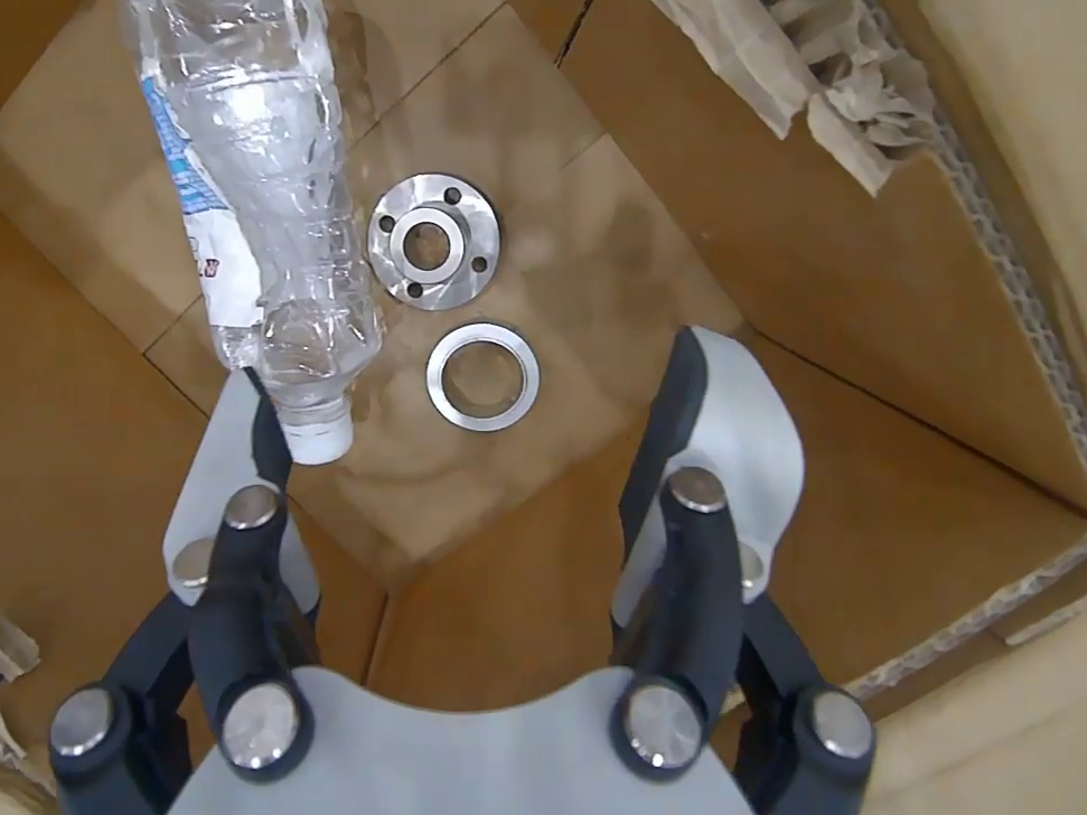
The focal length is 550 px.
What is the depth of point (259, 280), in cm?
20.2
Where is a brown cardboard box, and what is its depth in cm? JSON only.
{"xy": [3, 380], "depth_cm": 19.2}
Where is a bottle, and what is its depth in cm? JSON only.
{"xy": [237, 72], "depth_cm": 16.9}
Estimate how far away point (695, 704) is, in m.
0.063
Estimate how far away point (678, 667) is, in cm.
6.5
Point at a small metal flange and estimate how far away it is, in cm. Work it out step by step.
Pixel: (431, 198)
Edge pixels: (433, 174), (433, 309)
Size in the image = 309 - 174 = 135 px
True size: about 5.8 cm
Distance from the camera = focal length * true size / size in the image = 550 * 5.8 / 135 = 23.6 cm
